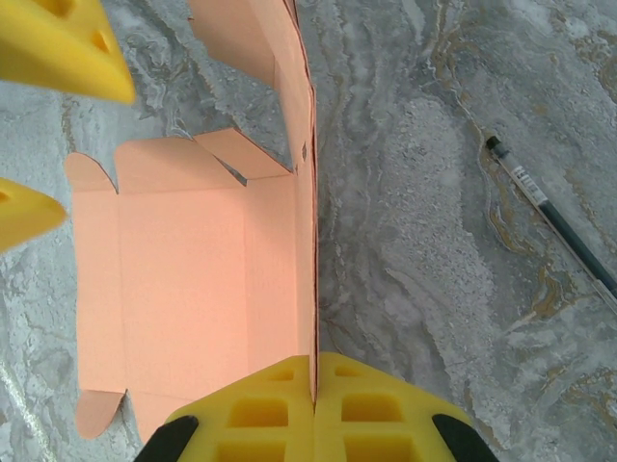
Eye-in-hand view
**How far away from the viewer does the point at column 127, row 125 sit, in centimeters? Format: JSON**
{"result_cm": 32.5}

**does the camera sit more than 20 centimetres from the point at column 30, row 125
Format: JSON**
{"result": true}

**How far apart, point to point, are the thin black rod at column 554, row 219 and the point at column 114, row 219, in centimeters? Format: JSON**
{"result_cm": 28.0}

